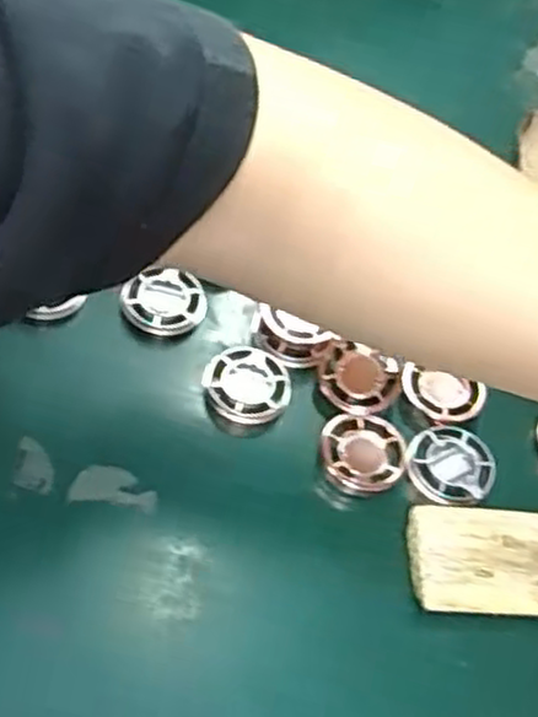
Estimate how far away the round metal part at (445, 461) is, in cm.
38.1
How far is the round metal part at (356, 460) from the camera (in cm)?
38.2
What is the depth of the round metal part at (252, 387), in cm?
39.6
